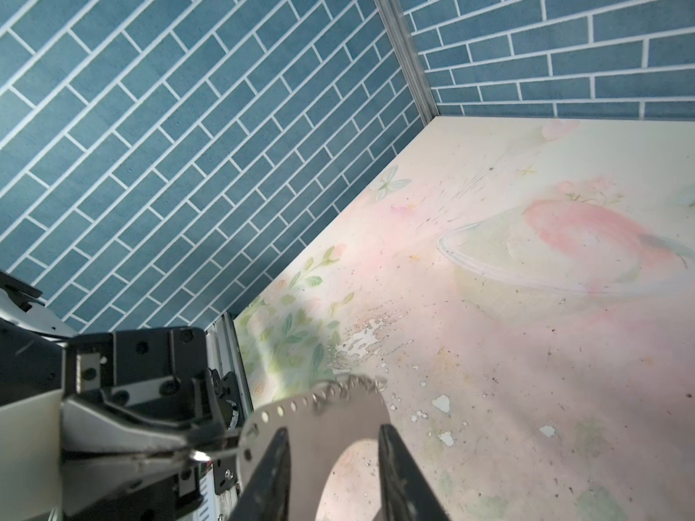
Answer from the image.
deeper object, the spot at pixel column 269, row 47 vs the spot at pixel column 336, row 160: spot at pixel column 336, row 160
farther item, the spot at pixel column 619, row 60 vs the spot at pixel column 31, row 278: spot at pixel column 31, row 278
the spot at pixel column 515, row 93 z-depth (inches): 23.6
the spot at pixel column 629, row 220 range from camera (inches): 14.5
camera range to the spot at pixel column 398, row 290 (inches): 19.2
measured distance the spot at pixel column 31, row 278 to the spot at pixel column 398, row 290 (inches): 28.0
